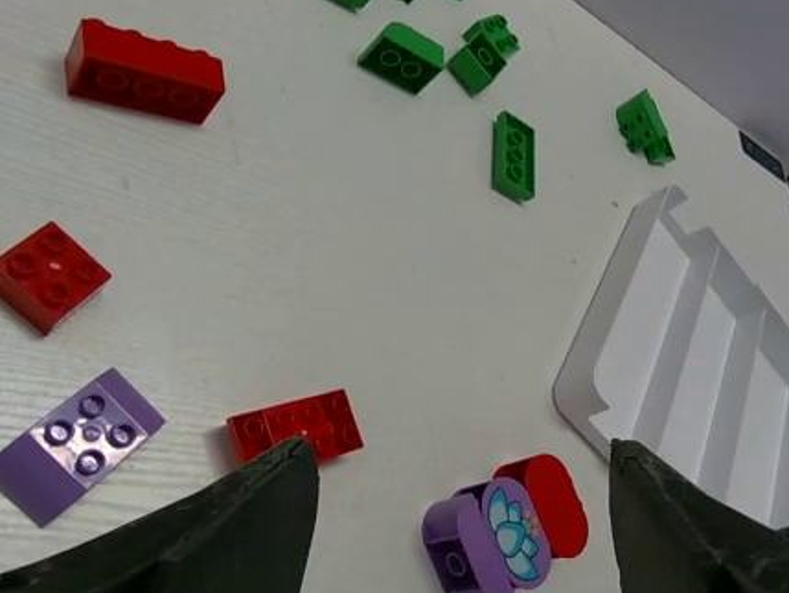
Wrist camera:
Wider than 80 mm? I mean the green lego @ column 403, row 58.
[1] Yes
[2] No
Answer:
[2]
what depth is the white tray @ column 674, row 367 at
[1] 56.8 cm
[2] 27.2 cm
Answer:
[1]
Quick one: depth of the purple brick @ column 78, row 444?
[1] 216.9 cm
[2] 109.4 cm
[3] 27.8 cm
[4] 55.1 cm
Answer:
[3]
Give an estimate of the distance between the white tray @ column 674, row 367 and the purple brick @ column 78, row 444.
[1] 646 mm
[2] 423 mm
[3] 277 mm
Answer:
[2]
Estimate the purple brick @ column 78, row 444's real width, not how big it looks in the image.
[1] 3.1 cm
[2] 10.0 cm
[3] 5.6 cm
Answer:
[1]
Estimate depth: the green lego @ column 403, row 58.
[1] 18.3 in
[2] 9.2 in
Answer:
[1]
